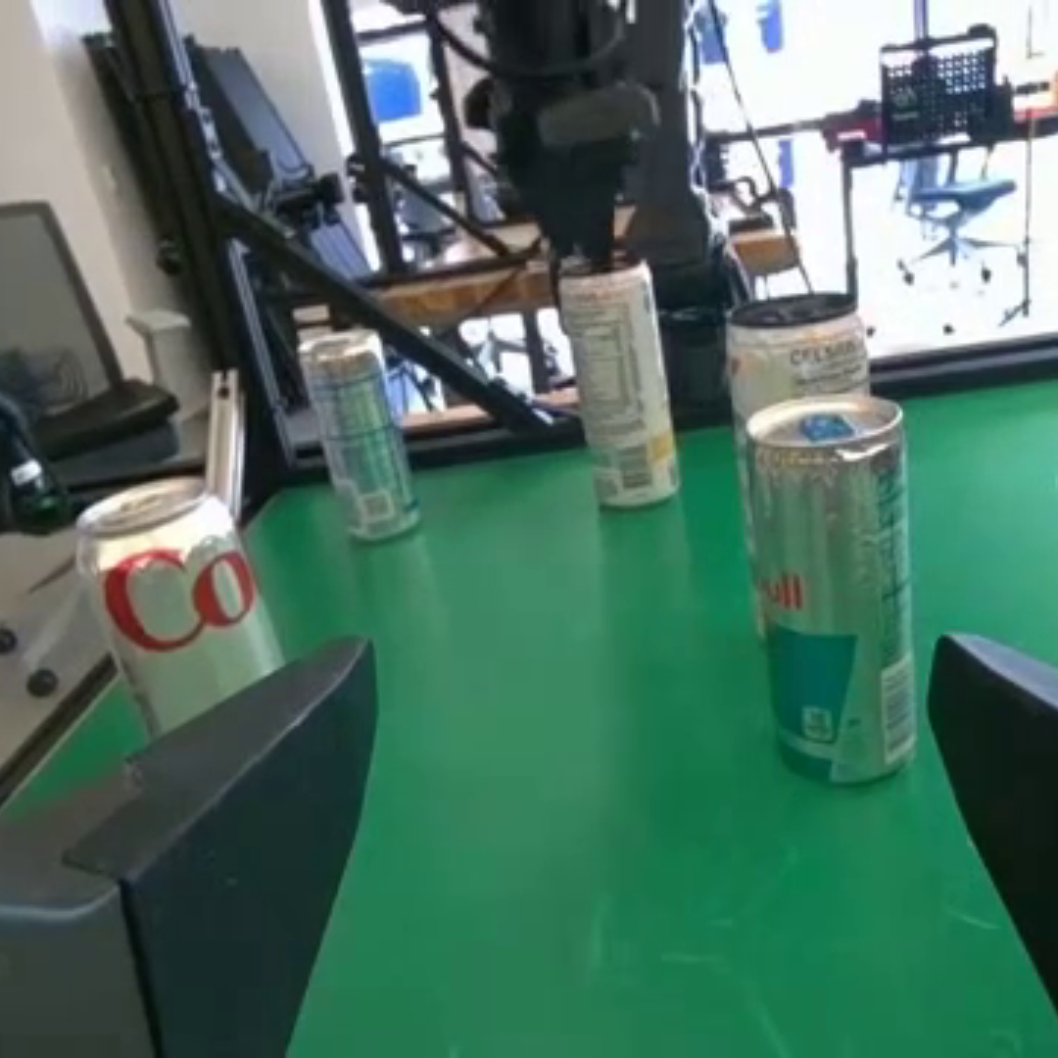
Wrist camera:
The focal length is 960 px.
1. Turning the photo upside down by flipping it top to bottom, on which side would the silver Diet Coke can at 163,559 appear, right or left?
left
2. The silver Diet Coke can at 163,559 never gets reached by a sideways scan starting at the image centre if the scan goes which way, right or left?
right
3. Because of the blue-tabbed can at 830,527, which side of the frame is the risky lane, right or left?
right
